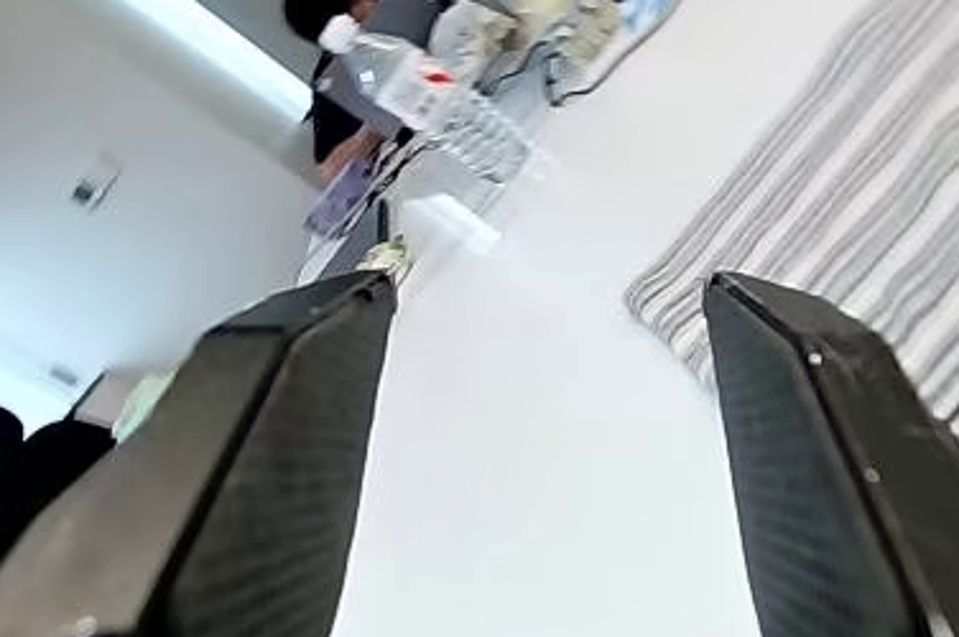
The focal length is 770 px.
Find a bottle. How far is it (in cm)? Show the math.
Location: (404, 82)
Opposite edges: (404, 124), (445, 66)
Apparent span = √((445 - 404)² + (124 - 66)²) = 71 px
Real span ≈ 6.9 cm
Depth = focal length × real span / apparent span = 770 × 6.9 / 71 = 74.8 cm
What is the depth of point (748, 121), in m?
0.45
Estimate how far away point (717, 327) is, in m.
0.10
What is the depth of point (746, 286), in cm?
9.1
